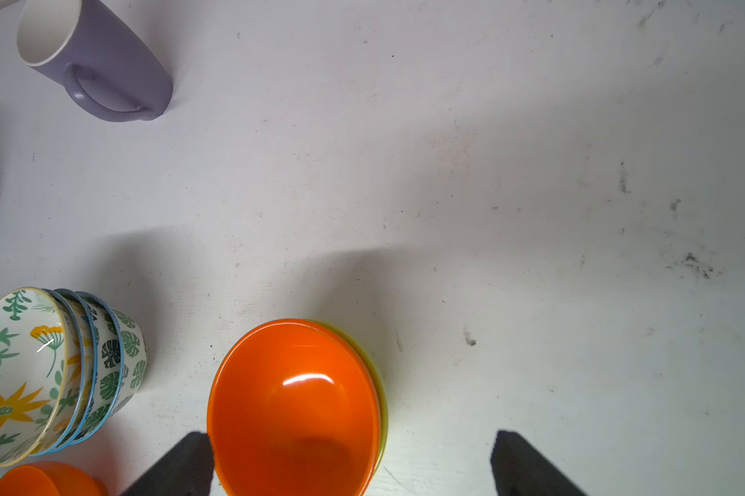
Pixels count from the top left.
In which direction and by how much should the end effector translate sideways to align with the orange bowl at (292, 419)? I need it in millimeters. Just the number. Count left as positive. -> +45
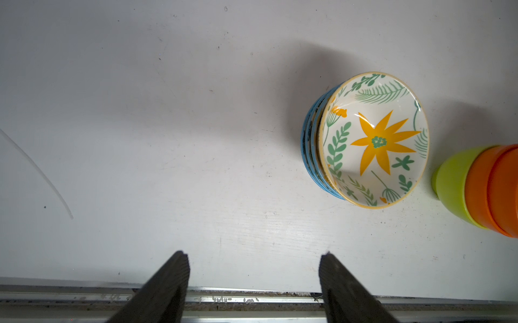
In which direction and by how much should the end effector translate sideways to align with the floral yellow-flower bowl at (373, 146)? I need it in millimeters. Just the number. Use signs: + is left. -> -141
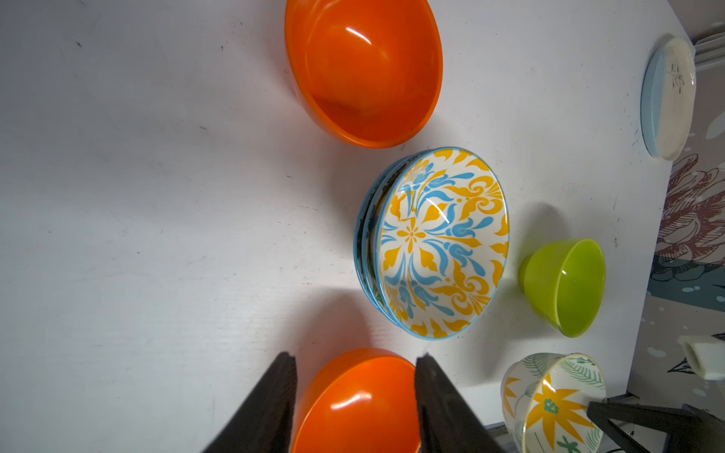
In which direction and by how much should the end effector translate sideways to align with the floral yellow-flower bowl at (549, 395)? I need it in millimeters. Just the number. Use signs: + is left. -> -225
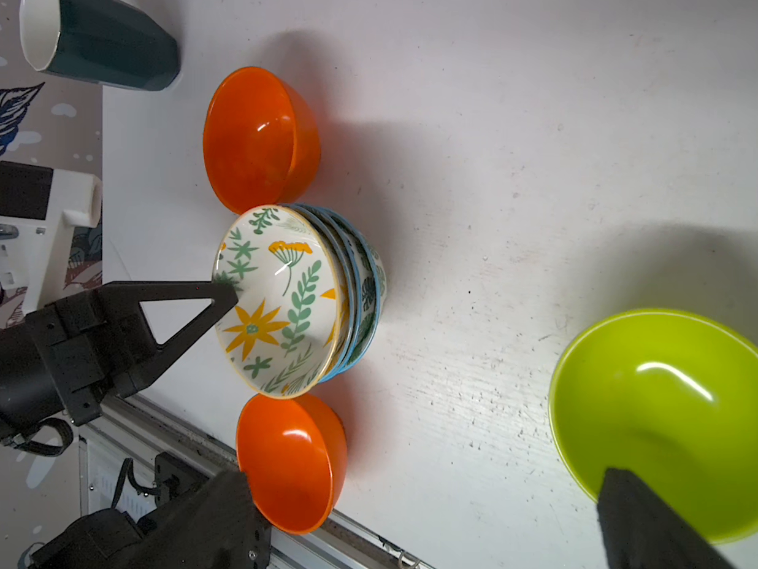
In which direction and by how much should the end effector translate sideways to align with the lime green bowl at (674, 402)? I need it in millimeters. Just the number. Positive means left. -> -146
